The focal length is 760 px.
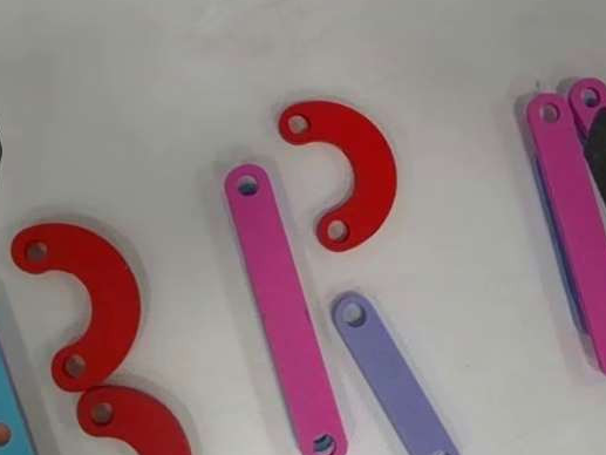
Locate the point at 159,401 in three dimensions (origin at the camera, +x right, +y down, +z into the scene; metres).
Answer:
(-0.060, 0.072, 0.316)

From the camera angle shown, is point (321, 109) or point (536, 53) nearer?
point (321, 109)

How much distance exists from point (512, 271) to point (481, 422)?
0.068 metres

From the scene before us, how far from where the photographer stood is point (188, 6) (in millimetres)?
340

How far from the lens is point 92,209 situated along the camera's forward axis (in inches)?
12.76

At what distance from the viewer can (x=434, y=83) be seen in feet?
1.164

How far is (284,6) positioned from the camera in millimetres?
347

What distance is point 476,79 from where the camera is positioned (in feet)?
1.176

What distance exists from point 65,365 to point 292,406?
0.096 metres

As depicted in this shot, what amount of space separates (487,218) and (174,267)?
143mm

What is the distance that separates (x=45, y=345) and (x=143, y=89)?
0.119 meters

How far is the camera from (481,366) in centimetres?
34.6

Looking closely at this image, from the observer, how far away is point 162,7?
33.8cm

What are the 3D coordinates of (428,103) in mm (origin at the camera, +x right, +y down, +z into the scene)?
(57, -58, 353)

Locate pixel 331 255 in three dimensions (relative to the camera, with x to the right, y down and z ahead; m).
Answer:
(0.012, 0.012, 0.339)

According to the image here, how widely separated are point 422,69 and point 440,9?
3.1 cm

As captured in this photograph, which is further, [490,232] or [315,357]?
[490,232]

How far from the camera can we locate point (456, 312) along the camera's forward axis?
1.137 feet

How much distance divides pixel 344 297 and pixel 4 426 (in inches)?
5.96

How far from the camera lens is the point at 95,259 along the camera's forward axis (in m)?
0.316
